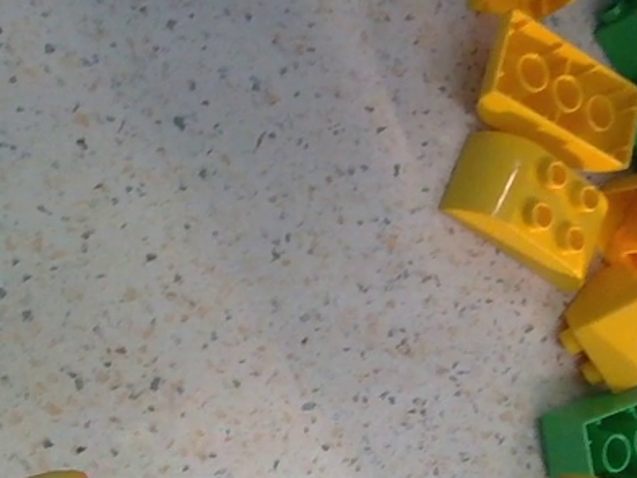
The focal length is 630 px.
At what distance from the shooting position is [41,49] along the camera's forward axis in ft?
0.558

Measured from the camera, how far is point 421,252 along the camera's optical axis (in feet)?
0.703

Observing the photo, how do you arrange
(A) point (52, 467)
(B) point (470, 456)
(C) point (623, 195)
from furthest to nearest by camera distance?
1. (C) point (623, 195)
2. (B) point (470, 456)
3. (A) point (52, 467)

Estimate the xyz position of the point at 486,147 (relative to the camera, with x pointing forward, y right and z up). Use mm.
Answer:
(218, 57, 31)

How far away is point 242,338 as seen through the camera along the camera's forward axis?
0.185m

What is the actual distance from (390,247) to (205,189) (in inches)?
2.52

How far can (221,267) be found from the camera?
18.5cm

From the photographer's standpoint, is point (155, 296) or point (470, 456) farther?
point (470, 456)

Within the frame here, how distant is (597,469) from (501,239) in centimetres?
8.6

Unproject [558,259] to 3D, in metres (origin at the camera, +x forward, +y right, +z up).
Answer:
(0.215, 0.081, -0.007)

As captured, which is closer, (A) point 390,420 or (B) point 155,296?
(B) point 155,296

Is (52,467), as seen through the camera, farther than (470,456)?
No

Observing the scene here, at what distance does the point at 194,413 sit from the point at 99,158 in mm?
76

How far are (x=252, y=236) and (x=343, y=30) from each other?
0.247ft

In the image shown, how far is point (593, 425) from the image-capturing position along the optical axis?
218mm

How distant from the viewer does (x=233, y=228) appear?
18.7cm

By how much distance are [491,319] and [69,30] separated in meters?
0.163

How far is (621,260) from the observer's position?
9.57 inches

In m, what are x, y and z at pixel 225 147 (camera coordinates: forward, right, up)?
(0.189, -0.028, 0.027)

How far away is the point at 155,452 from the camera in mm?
171

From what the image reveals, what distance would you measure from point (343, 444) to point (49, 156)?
0.120 metres

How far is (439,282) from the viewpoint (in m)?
0.216

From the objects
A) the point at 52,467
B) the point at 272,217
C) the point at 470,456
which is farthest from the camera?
the point at 470,456
